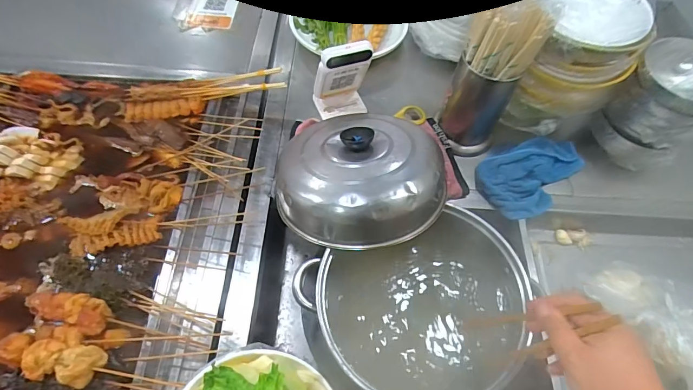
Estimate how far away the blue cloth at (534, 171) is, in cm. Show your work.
Opposite edges: (484, 198), (581, 157)
Real size ≈ 17.9 cm
Apparent size = √((581 − 484)² + (198 − 157)²) = 105 px
Focal length ≈ 400 px
Depth = focal length × real size ÷ apparent size = 400 × 17.9 ÷ 105 = 68.2 cm
